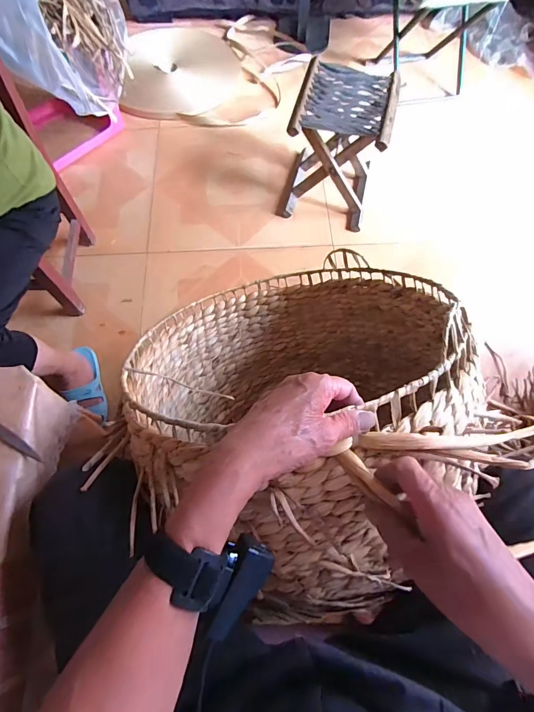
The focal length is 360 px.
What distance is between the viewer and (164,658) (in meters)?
0.23

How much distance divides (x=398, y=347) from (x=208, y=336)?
392 millimetres

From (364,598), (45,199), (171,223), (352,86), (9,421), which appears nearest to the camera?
(364,598)

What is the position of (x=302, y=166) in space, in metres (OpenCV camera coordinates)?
(0.121, -0.655, 1.245)

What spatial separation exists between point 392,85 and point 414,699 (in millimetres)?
1258

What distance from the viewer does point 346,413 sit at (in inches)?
12.94

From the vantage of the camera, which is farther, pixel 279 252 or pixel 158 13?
pixel 158 13

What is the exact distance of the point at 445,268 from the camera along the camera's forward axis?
1188mm

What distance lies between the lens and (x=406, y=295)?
2.119ft

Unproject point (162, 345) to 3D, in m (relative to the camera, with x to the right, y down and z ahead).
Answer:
(-0.191, -0.019, 0.663)

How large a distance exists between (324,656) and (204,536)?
0.23 m

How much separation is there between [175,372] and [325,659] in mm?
505

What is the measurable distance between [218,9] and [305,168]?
964mm

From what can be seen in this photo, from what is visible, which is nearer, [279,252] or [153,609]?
[153,609]

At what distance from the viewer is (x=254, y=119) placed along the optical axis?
1.40 m

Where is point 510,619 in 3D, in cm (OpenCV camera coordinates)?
(16.0, 17.3, 23.7)

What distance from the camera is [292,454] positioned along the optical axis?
0.909 feet

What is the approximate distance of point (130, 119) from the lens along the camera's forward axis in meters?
1.31

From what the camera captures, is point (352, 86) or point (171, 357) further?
point (352, 86)

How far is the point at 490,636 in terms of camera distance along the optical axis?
24.3 centimetres

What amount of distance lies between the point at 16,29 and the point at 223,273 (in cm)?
73.6

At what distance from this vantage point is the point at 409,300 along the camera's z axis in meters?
0.65

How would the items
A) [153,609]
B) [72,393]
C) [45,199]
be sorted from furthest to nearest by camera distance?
[72,393], [45,199], [153,609]
